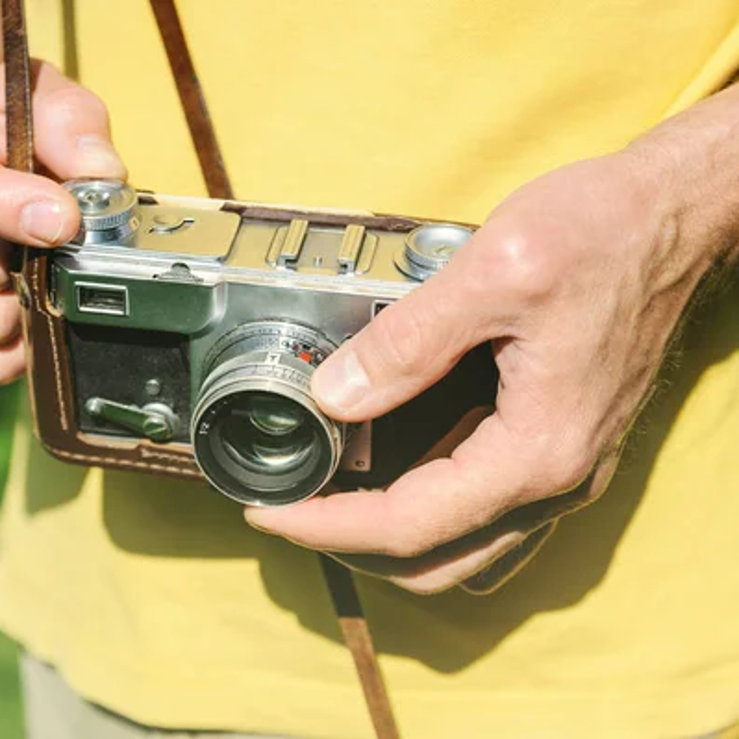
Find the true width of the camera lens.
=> around 0.051 m
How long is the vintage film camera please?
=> around 0.132 m
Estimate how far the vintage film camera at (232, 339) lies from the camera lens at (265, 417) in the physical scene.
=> around 0.025 m
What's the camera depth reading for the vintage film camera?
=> around 0.559 m
